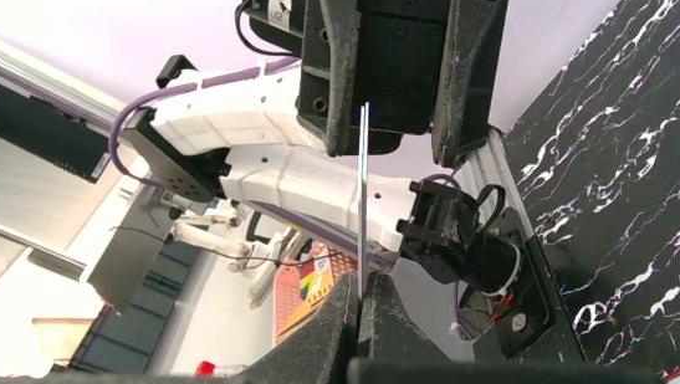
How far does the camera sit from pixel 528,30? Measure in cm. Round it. about 74cm
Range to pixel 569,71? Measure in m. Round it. about 0.69m
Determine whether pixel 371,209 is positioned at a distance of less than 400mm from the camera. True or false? false
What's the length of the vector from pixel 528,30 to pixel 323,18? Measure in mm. about 603mm
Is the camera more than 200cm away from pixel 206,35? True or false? false
